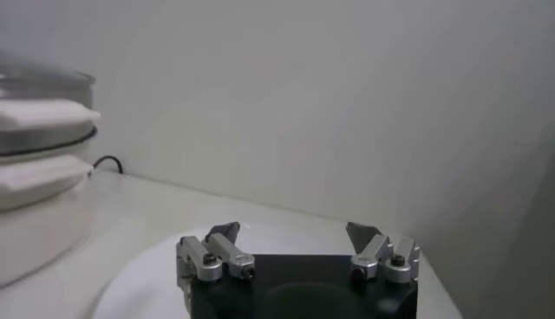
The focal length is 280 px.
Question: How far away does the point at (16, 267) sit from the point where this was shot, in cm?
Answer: About 29.0 cm

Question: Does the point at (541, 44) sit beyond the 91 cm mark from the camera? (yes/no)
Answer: No

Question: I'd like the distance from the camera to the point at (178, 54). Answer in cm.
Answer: About 55.2 cm

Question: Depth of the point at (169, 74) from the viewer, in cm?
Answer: About 56.5 cm

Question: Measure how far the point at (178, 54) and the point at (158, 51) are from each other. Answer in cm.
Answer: About 4.4 cm

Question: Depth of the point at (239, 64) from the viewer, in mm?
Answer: About 533 mm

